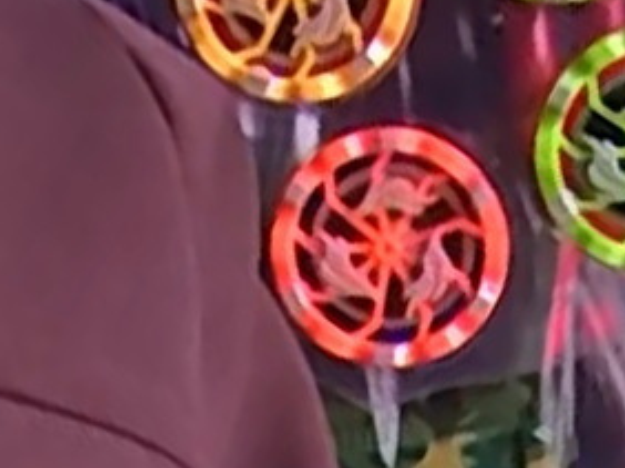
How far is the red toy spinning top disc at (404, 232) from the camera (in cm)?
30.6
